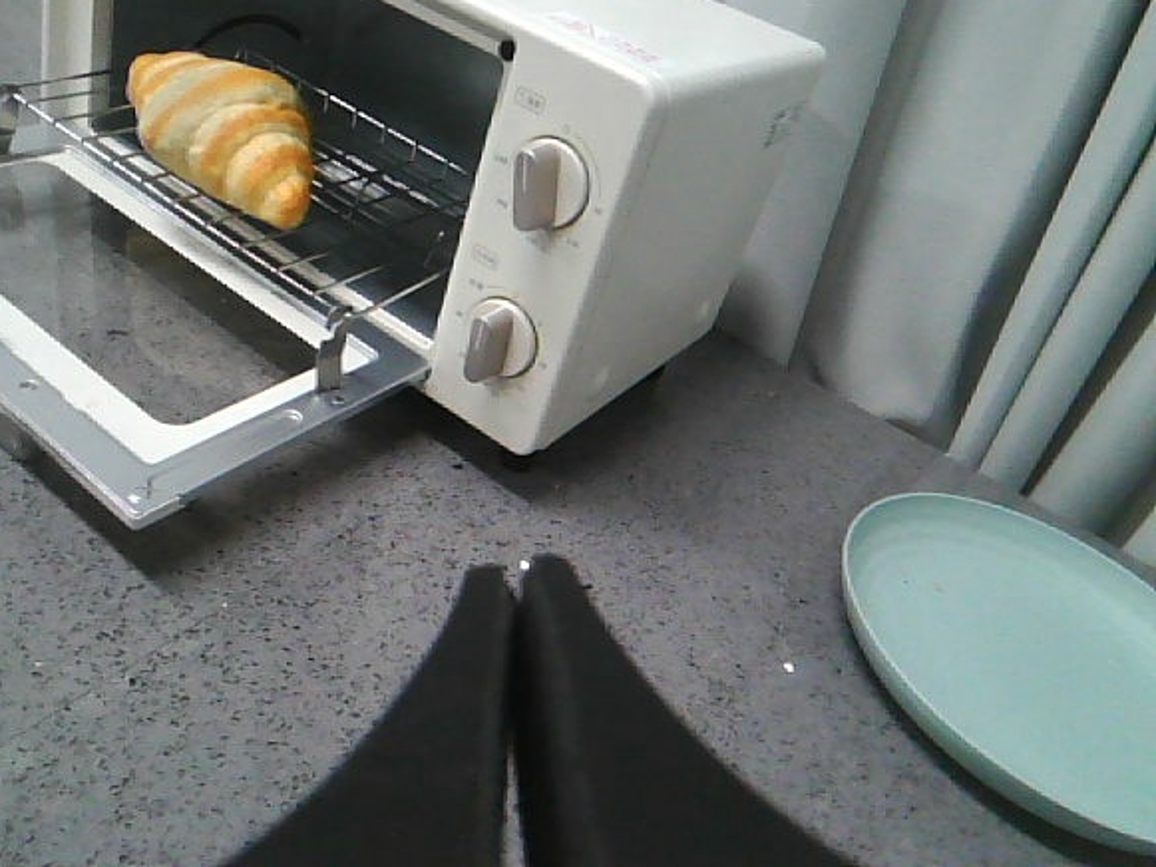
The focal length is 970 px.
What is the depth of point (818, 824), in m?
0.357
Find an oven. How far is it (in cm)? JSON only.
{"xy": [552, 130], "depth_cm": 38.5}
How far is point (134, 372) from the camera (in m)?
0.466
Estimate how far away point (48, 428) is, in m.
0.370
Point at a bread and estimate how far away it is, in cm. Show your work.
Location: (225, 122)
Opposite edges: (195, 186), (254, 69)
Size in the image = √((254 - 195)² + (186 - 69)²) = 131 px
True size ≈ 6.4 cm
Distance = focal length × true size / size in the image = 970 × 6.4 / 131 = 47.4 cm
